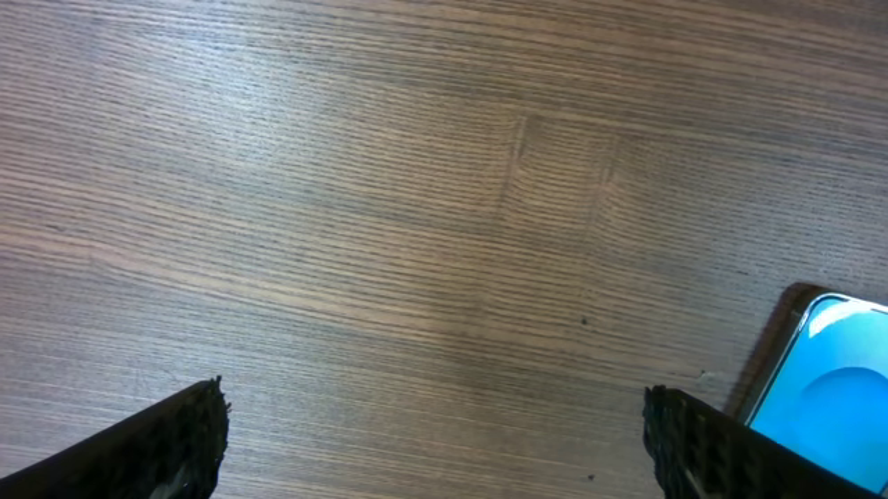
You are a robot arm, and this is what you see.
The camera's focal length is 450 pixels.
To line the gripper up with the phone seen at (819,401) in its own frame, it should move 6 inches to the right and 3 inches down.
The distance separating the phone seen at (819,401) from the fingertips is 7 inches.
